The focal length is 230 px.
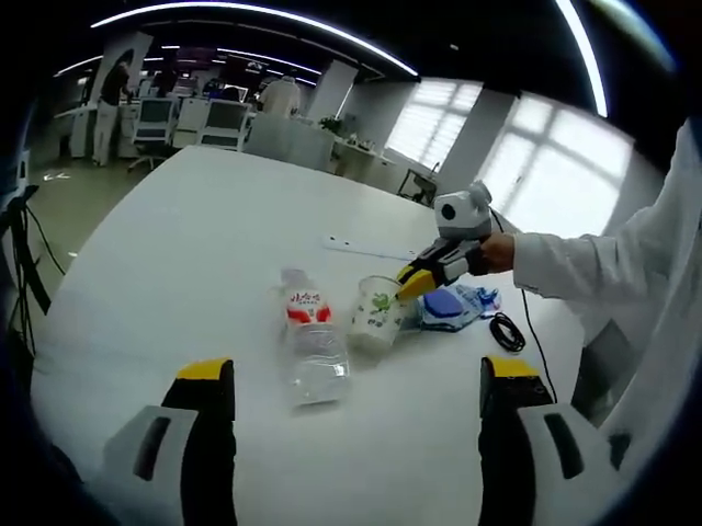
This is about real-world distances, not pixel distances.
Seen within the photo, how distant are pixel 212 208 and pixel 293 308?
0.319m

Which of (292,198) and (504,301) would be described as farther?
(504,301)

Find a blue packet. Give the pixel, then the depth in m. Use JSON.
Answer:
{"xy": [448, 306], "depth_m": 0.433}

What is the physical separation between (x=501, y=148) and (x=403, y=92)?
9.719 feet

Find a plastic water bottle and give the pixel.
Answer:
(306, 342)

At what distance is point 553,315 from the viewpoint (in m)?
0.839

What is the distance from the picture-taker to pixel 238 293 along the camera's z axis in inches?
10.63

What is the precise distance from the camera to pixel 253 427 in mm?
150

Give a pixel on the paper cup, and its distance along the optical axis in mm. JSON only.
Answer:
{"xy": [376, 312], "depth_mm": 271}

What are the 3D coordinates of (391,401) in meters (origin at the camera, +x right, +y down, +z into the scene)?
(0.039, 0.164, 0.232)

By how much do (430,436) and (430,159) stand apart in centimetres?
383.6

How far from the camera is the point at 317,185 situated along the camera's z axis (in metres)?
0.764

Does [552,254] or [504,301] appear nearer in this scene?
[552,254]

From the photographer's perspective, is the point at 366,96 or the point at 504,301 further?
the point at 366,96

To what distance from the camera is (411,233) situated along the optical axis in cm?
75.2

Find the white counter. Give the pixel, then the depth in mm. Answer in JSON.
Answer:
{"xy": [197, 252], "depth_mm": 287}

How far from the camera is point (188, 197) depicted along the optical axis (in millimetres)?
383

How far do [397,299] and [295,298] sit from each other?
12.9 centimetres

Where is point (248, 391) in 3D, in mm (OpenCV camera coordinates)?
(-104, 125, 177)

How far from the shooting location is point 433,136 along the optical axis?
3320 millimetres

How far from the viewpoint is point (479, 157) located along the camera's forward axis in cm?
253.9
